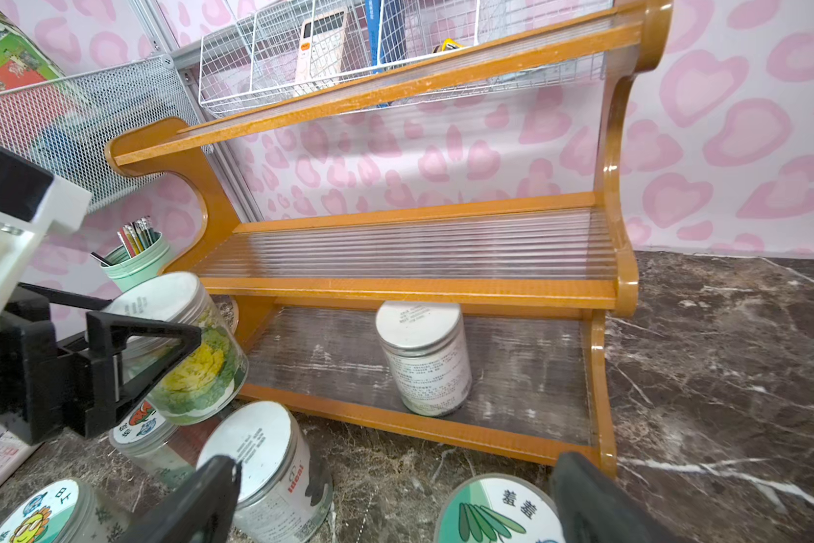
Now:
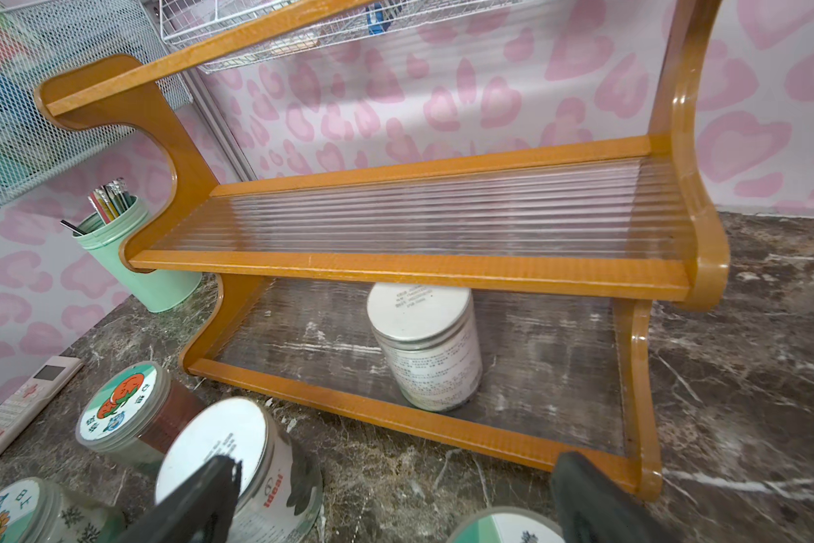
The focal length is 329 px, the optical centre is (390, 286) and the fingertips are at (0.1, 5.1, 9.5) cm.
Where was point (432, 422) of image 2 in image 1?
[430, 425]
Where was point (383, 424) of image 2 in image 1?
[387, 428]
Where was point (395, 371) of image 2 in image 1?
[398, 379]
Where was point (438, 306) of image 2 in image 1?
[435, 320]
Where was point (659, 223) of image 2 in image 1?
[602, 255]
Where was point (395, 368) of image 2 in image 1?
[399, 376]
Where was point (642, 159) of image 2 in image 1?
[590, 208]
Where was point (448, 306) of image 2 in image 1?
[443, 320]
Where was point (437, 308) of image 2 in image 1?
[433, 322]
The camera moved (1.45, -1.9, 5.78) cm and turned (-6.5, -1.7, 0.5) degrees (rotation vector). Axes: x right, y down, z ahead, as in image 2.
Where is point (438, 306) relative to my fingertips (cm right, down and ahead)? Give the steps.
Match in image 1: (435, 320)
Lens distortion: small
Without the rotation = (435, 320) rotated by (6.5, 1.7, -0.5) degrees = (445, 282)
Parallax in y = 282 − 306 = -24 px
Pixels from centre = 282 − 286 = -4 px
Depth = (focal length × move down − pixels from centre × move ahead) / parallax = (329 × (-1.9) − (-4) × 5.78) / (-24) = (-625.1 − (-23.12)) / (-24) = -601.98 / (-24) = 25.1 cm
Right of the camera = (x − centre x) × depth / focal length = (438 − 390) × 25.1 / 329 = 3.7 cm
Down from the camera = (y − centre y) × depth / focal length = (306 − 286) × 25.1 / 329 = 1.5 cm
Offset = (right, down, depth) − fingertips = (3.7, 1.5, 25.1) − (0.1, 5.1, 9.5) = (3.6, -3.6, 15.6) cm
Between the fingers? no
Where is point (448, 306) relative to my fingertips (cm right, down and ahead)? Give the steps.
Match in image 1: (443, 320)
Lens distortion: small
Without the rotation = (443, 320) rotated by (6.5, 1.7, -0.5) degrees = (453, 282)
Parallax in y = 282 − 306 = -24 px
Pixels from centre = 282 − 286 = -4 px
Depth = (focal length × move down − pixels from centre × move ahead) / parallax = (329 × (-1.9) − (-4) × 5.78) / (-24) = (-625.1 − (-23.12)) / (-24) = -601.98 / (-24) = 25.1 cm
Right of the camera = (x − centre x) × depth / focal length = (448 − 390) × 25.1 / 329 = 4.4 cm
Down from the camera = (y − centre y) × depth / focal length = (306 − 286) × 25.1 / 329 = 1.5 cm
Offset = (right, down, depth) − fingertips = (4.4, 1.5, 25.1) − (0.1, 5.1, 9.5) = (4.3, -3.6, 15.6) cm
Between the fingers? no
